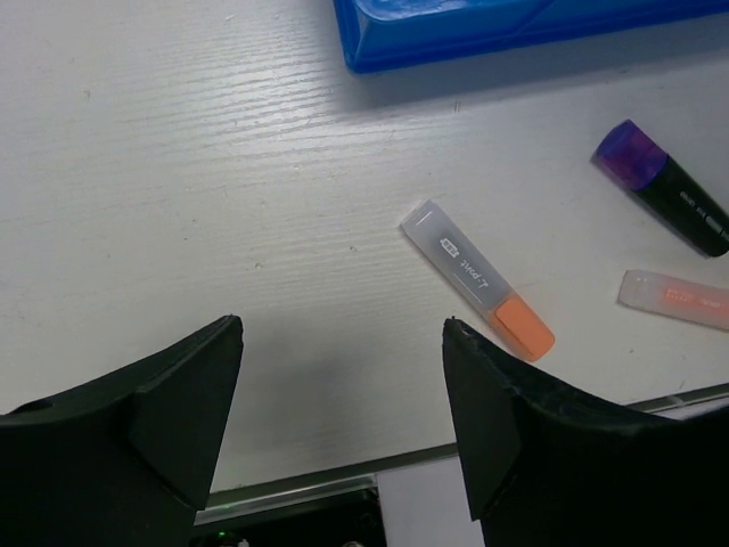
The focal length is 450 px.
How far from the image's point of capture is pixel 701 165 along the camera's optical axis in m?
0.272

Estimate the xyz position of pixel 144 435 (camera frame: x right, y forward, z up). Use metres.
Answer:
(-0.041, 0.085, -0.030)

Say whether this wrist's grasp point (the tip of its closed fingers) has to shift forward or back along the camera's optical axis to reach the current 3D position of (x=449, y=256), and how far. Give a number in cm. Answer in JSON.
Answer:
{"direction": "forward", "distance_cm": 10.2}

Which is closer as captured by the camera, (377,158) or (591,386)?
(377,158)

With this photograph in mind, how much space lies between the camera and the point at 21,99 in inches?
8.91

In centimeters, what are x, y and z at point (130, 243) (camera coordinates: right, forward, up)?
(-12.3, 24.3, 1.9)

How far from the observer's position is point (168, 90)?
0.233m

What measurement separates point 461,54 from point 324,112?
0.263 feet

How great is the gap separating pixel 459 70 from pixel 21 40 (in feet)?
0.744

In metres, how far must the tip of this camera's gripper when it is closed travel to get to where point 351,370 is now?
0.126

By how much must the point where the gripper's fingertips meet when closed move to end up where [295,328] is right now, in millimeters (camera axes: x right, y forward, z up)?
(-30, 112, -13)

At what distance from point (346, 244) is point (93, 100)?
0.499 feet

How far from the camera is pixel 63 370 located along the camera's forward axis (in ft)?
0.823

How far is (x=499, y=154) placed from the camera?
25.7cm

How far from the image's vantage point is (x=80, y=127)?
231 millimetres

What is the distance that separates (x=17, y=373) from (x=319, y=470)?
0.599ft

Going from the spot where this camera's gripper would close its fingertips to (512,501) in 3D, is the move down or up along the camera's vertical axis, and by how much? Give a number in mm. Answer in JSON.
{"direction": "down", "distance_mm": 25}

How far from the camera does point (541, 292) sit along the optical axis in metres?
0.274

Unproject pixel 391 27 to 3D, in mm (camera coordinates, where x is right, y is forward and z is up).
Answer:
(14, 174, 98)

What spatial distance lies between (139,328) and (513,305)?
0.701 feet

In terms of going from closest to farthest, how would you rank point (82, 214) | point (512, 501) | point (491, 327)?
1. point (512, 501)
2. point (82, 214)
3. point (491, 327)

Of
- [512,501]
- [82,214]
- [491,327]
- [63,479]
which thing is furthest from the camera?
[491,327]

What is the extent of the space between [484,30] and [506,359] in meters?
0.168

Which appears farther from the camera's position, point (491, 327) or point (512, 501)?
point (491, 327)

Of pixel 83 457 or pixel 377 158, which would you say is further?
pixel 377 158

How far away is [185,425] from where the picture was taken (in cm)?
10.5

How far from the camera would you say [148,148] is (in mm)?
236
